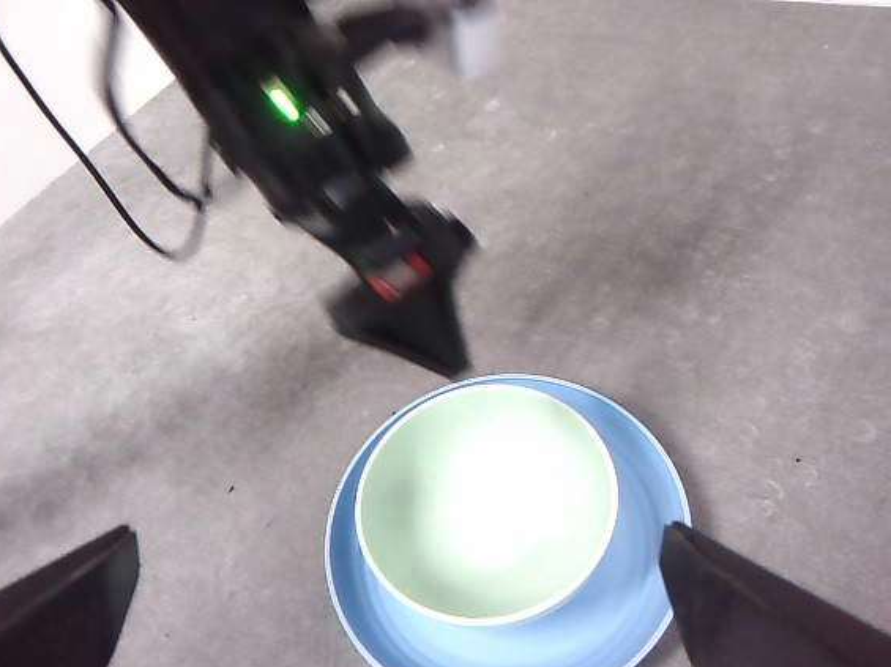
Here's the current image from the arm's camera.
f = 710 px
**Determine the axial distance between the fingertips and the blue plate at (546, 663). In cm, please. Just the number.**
18.1

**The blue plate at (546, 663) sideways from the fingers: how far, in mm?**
right 74

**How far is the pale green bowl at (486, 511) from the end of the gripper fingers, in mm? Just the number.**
304

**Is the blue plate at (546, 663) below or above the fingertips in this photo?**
below

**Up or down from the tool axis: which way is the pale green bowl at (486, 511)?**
down

